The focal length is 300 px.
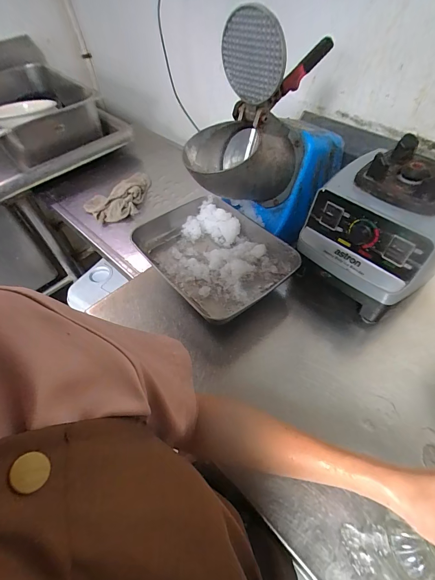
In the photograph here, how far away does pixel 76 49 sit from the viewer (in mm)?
1438

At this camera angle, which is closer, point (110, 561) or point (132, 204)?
point (110, 561)

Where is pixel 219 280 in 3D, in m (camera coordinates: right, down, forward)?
(0.003, -0.015, 0.513)

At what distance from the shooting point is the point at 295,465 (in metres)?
0.304

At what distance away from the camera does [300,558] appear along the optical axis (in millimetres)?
324

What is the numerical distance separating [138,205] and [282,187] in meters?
0.474

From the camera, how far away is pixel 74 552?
0.130m

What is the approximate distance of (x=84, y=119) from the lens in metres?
1.124

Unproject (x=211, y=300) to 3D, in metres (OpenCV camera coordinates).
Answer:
(-0.010, 0.017, 0.498)

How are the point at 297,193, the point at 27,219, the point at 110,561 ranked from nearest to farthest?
the point at 110,561 → the point at 297,193 → the point at 27,219

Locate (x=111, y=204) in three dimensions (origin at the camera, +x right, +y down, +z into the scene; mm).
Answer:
(-286, -231, 821)

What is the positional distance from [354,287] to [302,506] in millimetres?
294

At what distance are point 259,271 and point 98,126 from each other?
38.51 inches

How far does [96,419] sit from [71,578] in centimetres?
6.4

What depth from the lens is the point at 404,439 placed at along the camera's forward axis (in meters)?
0.391

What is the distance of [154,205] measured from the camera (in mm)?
864

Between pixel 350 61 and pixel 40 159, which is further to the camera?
pixel 40 159

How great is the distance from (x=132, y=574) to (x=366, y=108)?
79.9cm

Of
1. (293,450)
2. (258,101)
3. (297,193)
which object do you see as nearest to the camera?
(293,450)

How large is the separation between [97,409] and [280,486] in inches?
11.42

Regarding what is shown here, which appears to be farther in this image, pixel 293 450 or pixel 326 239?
pixel 326 239

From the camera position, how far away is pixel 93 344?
0.184 m

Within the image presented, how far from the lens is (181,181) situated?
3.150 ft
